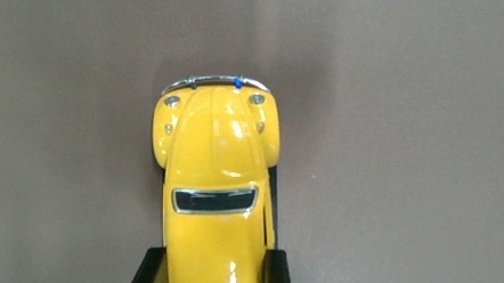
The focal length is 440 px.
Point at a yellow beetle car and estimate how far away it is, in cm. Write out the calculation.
Pixel: (216, 130)
Edge pixels: (163, 213), (275, 213)
Size in the image = 275 - 163 = 112 px
Actual size ≈ 3.7 cm
Distance from the camera = focal length * actual size / size in the image = 440 * 3.7 / 112 = 14.5 cm
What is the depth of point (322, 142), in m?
0.172
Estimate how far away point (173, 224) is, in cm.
14.4
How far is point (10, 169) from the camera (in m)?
0.171
